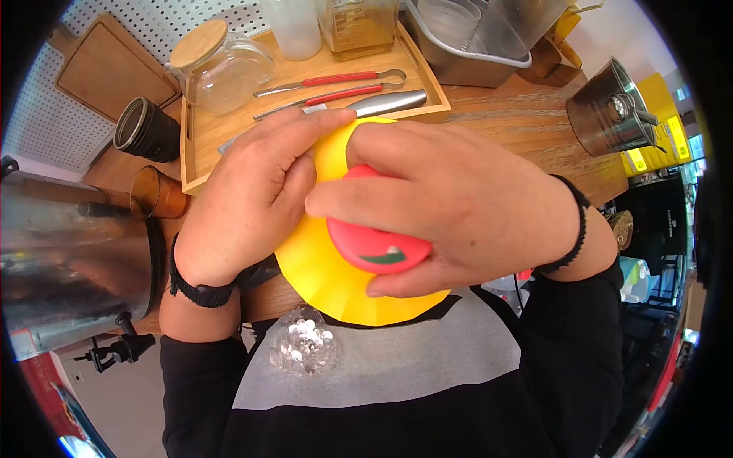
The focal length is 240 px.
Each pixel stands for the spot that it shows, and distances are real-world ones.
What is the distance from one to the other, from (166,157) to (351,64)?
0.32 metres

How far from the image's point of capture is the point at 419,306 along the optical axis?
155 mm

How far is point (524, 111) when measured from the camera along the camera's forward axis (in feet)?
0.95

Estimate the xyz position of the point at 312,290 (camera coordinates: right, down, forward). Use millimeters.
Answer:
(-28, 43, 158)

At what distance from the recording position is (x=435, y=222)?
91 mm

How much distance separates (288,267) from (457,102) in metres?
0.33

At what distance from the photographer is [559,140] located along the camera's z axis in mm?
285

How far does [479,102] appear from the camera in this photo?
0.965ft

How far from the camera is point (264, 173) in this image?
0.11 meters

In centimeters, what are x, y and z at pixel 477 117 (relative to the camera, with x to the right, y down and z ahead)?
(19.0, -17.1, 29.3)

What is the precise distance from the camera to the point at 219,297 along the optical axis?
0.15 meters

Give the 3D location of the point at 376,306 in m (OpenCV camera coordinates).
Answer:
(0.016, 0.053, 0.156)

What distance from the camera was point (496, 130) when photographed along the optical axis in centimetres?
29.2

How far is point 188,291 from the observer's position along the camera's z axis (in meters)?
0.14
